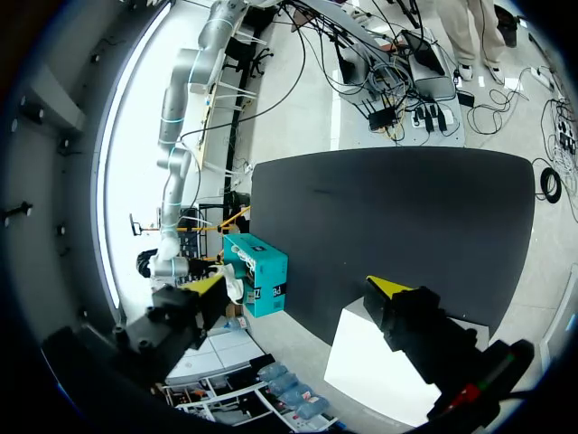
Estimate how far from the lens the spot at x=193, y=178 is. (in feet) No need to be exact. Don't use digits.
ten feet
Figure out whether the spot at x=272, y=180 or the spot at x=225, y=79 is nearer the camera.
the spot at x=272, y=180
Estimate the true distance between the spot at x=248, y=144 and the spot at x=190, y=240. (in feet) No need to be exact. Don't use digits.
six feet
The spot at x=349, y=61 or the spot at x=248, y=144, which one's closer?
the spot at x=349, y=61
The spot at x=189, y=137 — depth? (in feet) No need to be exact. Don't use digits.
nine feet
